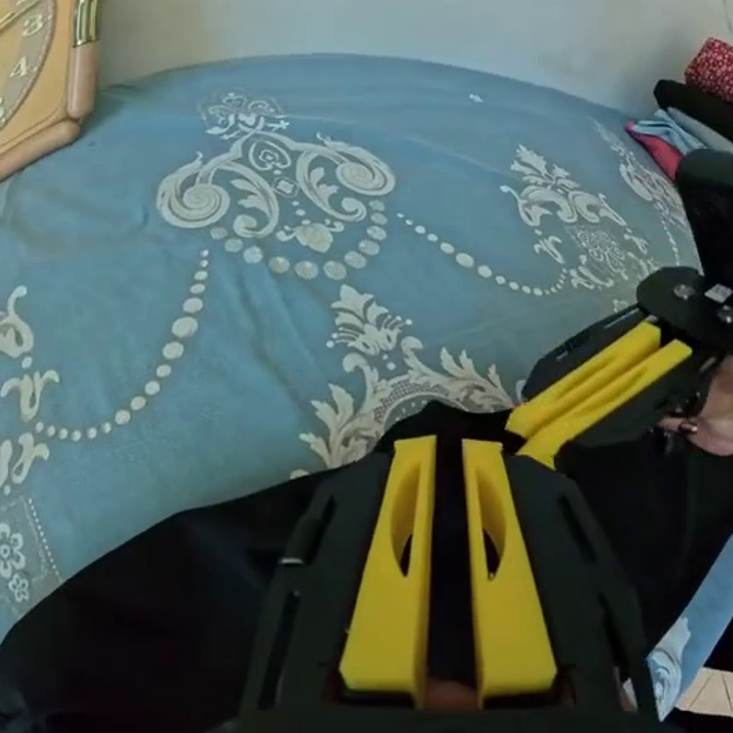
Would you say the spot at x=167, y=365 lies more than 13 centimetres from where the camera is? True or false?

true

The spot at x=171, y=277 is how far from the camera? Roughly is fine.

about 33 centimetres

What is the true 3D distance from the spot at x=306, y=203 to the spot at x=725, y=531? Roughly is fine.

about 63 centimetres

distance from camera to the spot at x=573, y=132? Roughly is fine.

about 69 centimetres

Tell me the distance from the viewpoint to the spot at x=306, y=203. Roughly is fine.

about 40 centimetres

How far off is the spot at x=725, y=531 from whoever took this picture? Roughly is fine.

about 31 centimetres

